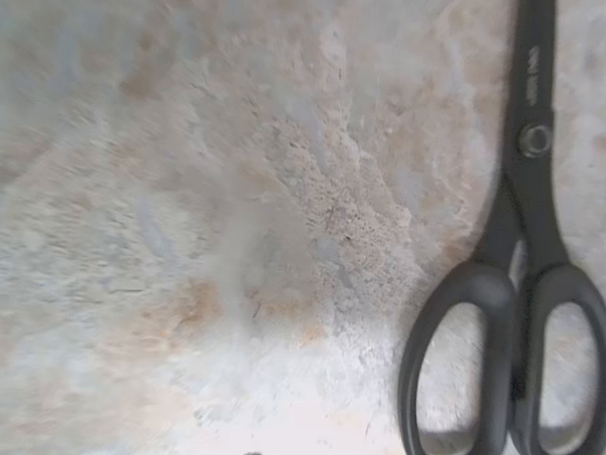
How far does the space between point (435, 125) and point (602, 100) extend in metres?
0.051

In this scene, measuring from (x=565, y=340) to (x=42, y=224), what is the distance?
150 mm

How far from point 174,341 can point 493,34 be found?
0.385 ft

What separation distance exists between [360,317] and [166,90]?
0.076 m

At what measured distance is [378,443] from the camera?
5.28 inches

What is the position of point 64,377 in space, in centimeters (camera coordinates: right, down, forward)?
(-6.2, 3.7, 13.1)

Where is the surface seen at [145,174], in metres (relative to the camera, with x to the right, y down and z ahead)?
(-0.039, -0.013, 0.123)

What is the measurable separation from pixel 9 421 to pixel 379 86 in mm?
129

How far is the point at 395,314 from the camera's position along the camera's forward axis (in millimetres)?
128

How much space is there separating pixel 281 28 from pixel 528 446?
0.132 m

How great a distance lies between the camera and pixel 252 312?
128 mm

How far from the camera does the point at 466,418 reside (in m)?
0.133

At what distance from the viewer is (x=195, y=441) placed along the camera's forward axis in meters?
0.134

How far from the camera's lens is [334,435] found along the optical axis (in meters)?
0.134

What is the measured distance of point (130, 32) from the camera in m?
0.118

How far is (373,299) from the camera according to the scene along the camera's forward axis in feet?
0.419

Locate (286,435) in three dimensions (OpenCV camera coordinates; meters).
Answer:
(-0.004, 0.056, 0.133)

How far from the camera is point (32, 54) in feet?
0.391
